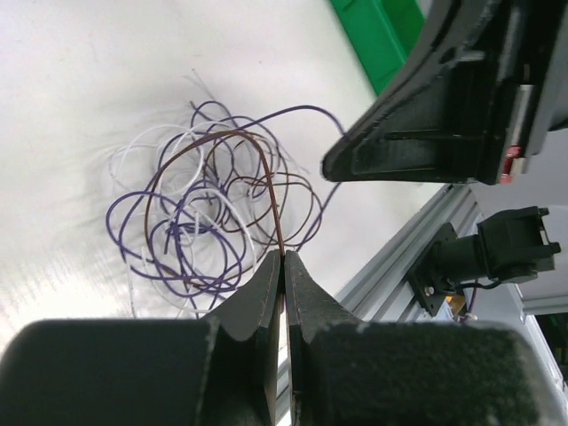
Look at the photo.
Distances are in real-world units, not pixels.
The direct distance between the point at 311,294 and the point at 195,16 works out to 34.6 cm.
The point at 195,16 appears at a camera distance of 34.3 cm.
The camera's distance to the point at 311,294 comes out to 9.5 cm.
In the real scene, the point at 75,127 and the point at 39,51 are separated by 5.6 cm, point to point.
In camera coordinates, the point at 439,172 has a depth of 18.8 cm.
From the lens, the point at 39,51 is about 23.5 cm away.
Judging by eye, the point at 75,127 is 23.6 cm from the camera.
